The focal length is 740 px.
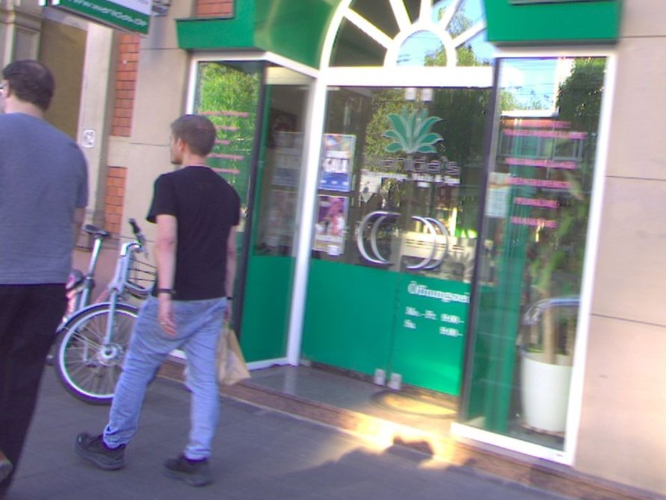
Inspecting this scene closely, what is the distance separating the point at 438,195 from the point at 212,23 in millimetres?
4936

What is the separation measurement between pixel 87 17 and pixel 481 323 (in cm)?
344

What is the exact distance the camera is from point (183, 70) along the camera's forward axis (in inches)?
233

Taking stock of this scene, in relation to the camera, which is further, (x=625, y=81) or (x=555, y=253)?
(x=555, y=253)

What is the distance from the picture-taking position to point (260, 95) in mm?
5553

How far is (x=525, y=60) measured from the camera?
4.13 meters

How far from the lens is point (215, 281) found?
3859 mm

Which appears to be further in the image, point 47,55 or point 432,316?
point 47,55

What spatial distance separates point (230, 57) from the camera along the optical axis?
18.7 ft

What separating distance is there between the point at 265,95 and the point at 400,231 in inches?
161

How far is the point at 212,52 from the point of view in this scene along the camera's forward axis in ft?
18.9

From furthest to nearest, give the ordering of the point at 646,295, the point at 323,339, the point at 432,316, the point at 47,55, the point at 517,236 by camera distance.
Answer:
the point at 47,55 → the point at 323,339 → the point at 432,316 → the point at 517,236 → the point at 646,295

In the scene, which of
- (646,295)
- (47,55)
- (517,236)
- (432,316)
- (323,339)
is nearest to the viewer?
(646,295)

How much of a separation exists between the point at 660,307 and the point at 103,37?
16.9ft

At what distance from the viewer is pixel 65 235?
11.3ft

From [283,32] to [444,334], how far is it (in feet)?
7.94

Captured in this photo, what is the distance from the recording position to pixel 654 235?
3.58m

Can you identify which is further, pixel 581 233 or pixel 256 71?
pixel 256 71

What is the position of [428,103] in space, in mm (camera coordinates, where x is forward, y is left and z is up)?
(5250, -685, 1011)

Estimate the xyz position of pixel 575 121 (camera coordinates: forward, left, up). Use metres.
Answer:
(9.50, -3.25, 1.68)

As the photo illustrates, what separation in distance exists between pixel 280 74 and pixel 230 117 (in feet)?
1.66

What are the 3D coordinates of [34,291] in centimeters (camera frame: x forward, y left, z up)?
(334, 120, -16)

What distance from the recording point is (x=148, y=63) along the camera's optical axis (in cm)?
617
